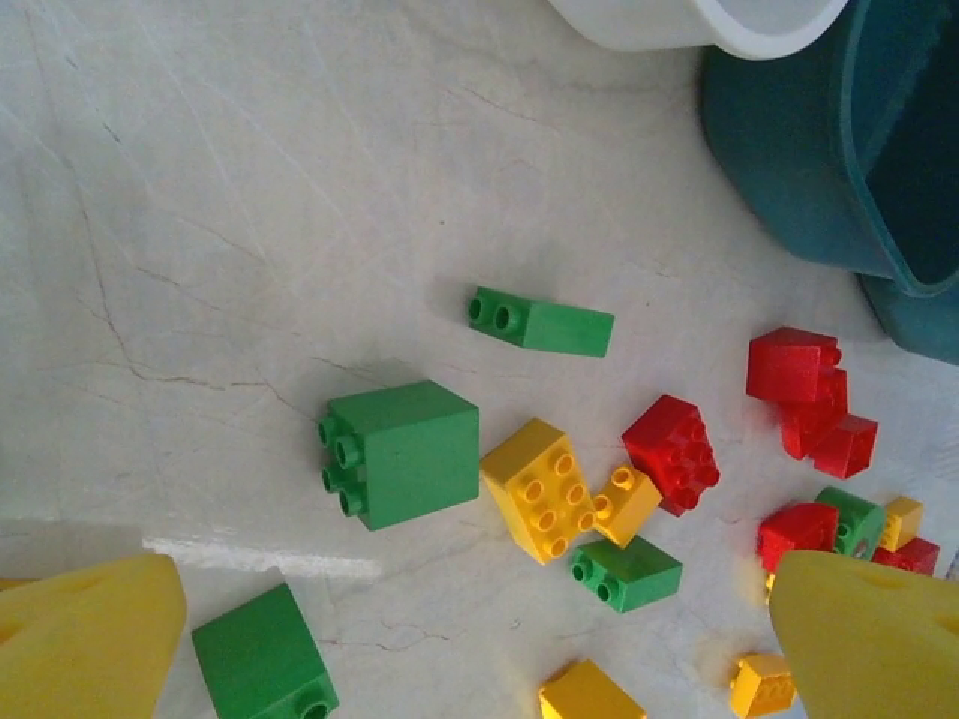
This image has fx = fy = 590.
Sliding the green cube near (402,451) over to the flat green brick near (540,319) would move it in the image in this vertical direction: up.
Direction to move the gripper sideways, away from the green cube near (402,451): right.
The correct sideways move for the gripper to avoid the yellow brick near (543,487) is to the left.
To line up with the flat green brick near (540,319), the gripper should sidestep right.
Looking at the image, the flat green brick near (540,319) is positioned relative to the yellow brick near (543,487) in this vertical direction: up.
